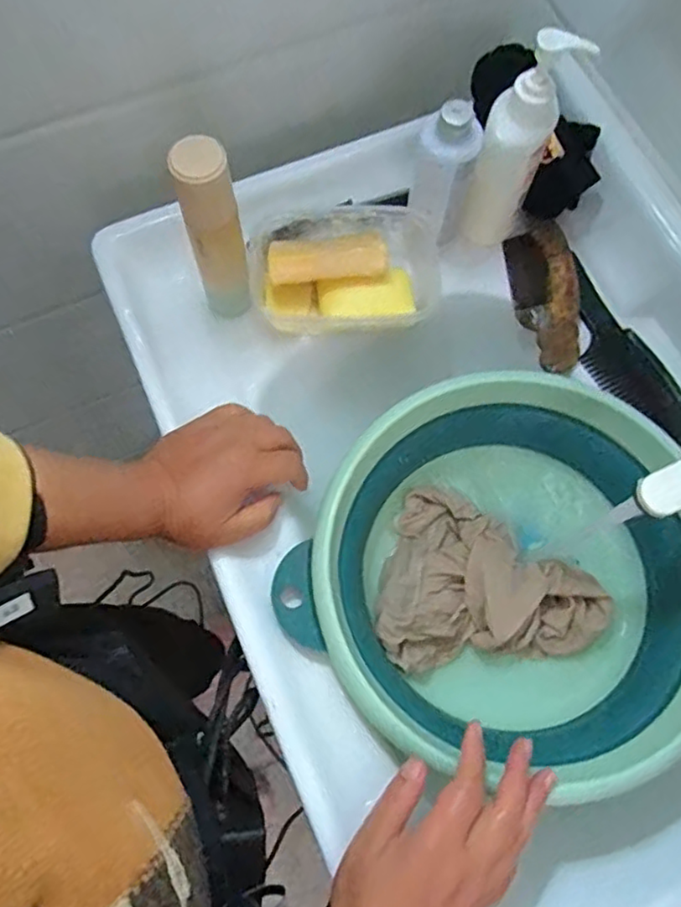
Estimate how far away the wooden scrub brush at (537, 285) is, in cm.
57.8
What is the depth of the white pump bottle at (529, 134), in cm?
50.0
